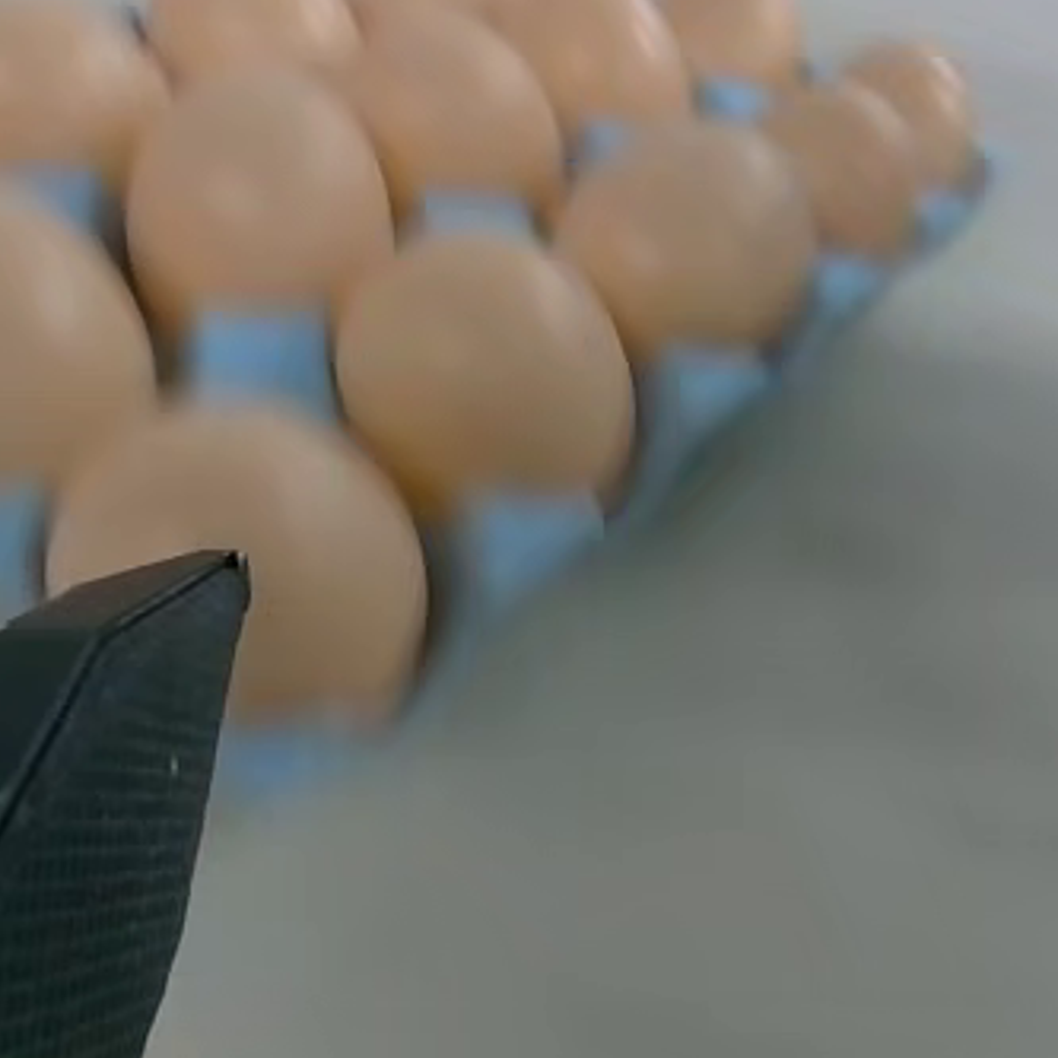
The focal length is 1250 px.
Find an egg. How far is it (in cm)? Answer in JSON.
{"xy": [255, 481], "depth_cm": 13.3}
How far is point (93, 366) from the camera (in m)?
0.155
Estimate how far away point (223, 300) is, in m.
0.176
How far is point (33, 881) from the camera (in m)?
0.063
